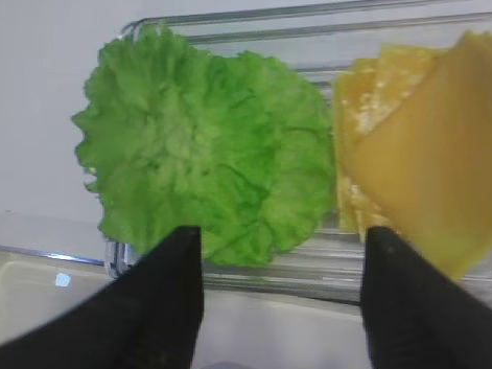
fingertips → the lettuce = 148mm
